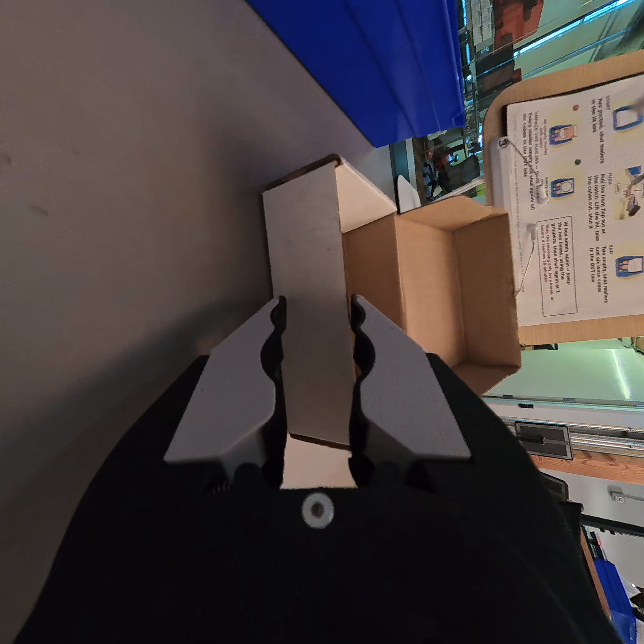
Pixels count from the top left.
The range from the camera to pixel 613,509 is 3666 mm.
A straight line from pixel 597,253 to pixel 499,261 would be 200 mm long.
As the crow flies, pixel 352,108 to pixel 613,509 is 5881 mm.
